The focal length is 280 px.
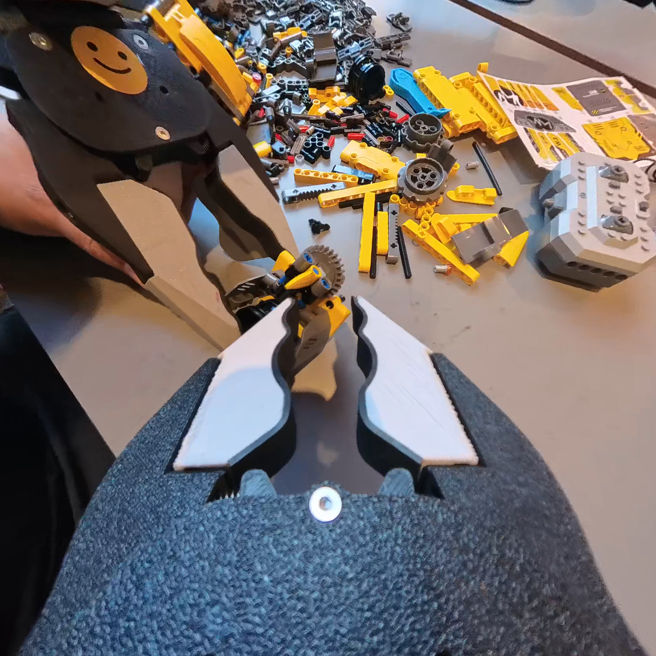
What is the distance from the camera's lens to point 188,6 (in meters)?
0.20

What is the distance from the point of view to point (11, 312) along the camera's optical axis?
32.4 cm

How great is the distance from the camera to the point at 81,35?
111mm

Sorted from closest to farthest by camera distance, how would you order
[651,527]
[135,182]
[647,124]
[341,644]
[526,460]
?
1. [341,644]
2. [526,460]
3. [135,182]
4. [651,527]
5. [647,124]

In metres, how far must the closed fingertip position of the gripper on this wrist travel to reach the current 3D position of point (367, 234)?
0.09

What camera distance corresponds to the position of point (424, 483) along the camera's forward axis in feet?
0.21

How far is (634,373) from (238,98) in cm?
36.1

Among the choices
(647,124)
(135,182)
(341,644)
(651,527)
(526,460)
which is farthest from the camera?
(647,124)

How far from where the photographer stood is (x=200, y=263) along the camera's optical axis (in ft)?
0.44

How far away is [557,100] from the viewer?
28.7 cm

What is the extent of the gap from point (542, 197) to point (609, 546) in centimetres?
24.0

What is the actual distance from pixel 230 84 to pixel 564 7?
46.6 cm

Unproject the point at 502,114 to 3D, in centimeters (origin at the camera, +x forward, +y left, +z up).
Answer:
(25.0, -15.8, 19.4)

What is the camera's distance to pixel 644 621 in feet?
0.46

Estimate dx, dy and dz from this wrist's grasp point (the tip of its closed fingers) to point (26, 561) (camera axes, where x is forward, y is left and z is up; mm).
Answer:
(37, 207, -174)

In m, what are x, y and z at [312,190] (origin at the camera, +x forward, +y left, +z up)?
(0.228, 0.013, 0.114)

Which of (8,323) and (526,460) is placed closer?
(526,460)

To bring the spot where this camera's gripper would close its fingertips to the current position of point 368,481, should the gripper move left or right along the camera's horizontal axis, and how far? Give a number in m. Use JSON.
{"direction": "right", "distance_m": 0.024}

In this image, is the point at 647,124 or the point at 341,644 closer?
the point at 341,644

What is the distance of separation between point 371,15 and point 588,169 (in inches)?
12.97

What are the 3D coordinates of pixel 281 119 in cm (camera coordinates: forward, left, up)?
(25.4, 4.3, 19.3)

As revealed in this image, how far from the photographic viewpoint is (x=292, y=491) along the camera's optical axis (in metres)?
0.16

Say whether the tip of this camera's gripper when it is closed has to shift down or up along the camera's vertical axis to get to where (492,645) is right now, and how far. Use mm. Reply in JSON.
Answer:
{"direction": "down", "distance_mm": 57}

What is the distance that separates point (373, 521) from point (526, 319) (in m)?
0.21

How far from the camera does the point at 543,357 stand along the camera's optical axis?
0.19 m

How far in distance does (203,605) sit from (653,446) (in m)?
0.26
